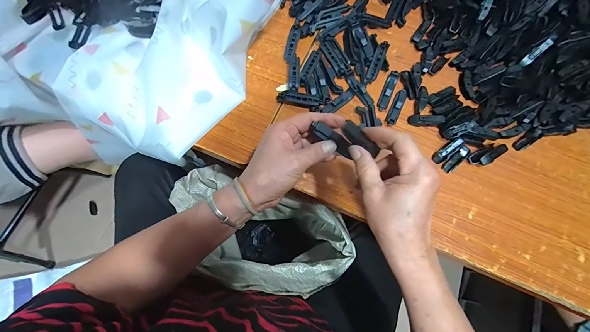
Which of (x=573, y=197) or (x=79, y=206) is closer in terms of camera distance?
(x=573, y=197)

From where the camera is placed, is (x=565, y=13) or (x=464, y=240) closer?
(x=464, y=240)

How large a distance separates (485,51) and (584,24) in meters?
0.14

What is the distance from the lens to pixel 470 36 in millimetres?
493

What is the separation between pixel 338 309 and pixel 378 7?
21.80 inches

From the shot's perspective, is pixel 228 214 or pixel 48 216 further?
pixel 48 216

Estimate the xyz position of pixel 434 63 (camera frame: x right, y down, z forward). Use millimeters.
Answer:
(247, -180, 484)

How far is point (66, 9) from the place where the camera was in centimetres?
50.1

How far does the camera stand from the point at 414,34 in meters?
0.50

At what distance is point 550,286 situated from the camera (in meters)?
0.38

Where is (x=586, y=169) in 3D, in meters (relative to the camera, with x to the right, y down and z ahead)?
(0.456, 0.006, 0.429)

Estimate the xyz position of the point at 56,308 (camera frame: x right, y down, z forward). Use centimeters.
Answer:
(-21.2, 12.7, 24.4)

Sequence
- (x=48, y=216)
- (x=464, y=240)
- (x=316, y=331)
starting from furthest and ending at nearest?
(x=48, y=216)
(x=464, y=240)
(x=316, y=331)

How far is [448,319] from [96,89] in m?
0.56

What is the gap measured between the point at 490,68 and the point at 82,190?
4.175 ft

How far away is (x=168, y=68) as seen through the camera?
44.5 cm

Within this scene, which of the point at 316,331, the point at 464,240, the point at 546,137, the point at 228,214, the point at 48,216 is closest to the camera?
the point at 228,214

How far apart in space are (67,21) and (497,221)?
78.6 centimetres

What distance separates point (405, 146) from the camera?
261 mm

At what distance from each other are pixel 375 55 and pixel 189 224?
15.56 inches

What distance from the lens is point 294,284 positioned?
0.46 meters

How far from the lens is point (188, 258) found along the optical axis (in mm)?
315

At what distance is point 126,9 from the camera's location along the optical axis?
470 mm
